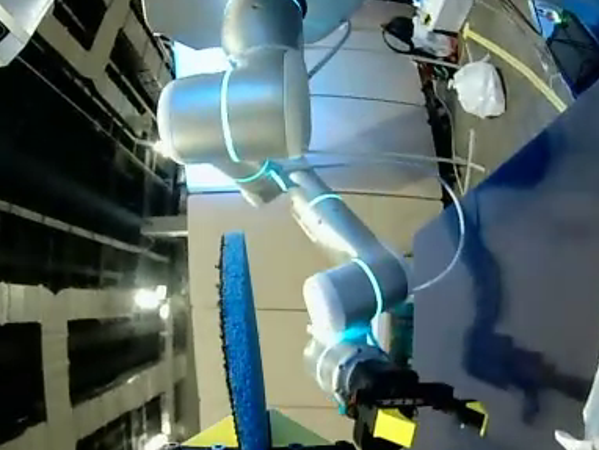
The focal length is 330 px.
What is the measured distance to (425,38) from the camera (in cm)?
199.1

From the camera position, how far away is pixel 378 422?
0.804ft

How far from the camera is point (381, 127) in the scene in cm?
241.6

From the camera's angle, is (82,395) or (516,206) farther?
(82,395)

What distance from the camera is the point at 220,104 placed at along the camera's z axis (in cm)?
35.2

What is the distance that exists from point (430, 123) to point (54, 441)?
18.918ft

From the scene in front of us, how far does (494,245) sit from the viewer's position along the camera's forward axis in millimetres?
572

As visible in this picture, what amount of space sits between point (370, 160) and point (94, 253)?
4.392 m

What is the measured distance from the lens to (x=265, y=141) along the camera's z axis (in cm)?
37.2

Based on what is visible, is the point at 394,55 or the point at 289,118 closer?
the point at 289,118

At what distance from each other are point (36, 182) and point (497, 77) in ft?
15.810

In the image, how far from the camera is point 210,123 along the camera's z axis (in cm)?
35.6

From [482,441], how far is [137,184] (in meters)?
6.391

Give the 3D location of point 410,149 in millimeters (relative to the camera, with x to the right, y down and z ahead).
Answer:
(841, -592, 2395)

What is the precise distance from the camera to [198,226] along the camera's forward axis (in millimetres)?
2198

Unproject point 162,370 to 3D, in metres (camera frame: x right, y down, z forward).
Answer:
(-2.859, 3.001, 6.014)

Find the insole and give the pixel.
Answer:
[240,372]

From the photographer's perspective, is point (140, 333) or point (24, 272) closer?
point (24, 272)
